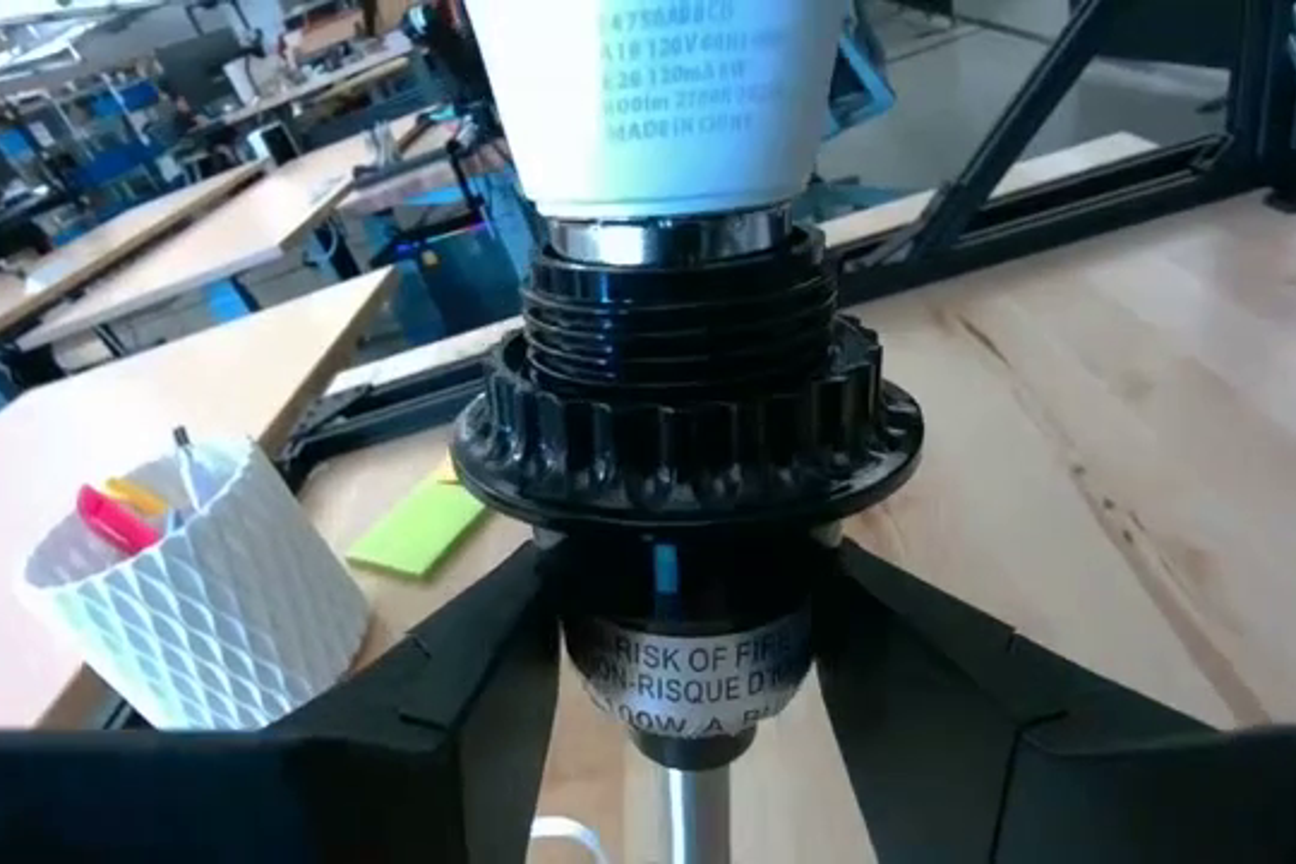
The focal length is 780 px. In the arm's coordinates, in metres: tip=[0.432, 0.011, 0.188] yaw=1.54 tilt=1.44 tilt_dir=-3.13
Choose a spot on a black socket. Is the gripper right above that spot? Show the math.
Black socket: at (680, 457)
Going straight down, the gripper lands at: (696, 574)
Error right in the image ~ 0.006 m, ignoring height (the point only appears left of the landing spot because of the viewpoint)
Error up in the image ~ -0.019 m, ignoring height (the point only appears above the landing spot because of the viewpoint)
Image right, in the arm's axes = (cos(yaw), sin(yaw)) = (cos(1.54), sin(1.54)) = (0.031, 1.000)
Image up, in the arm's axes = (-sin(yaw), cos(yaw)) = (-1.000, 0.031)
Move = error right * image right + error up * image up = 0.006 * (0.031, 1.000) + (-0.019) * (-1.000, 0.031) = (0.019, 0.005) m
New position = tip + move = (0.432, 0.011) + (0.019, 0.005) = (0.451, 0.016) m
Distance to move = sqrt(0.019**2 + 0.005**2) = 0.01965 m
Lined up (within 0.02 m)? 0.01965 < 0.02, so yes
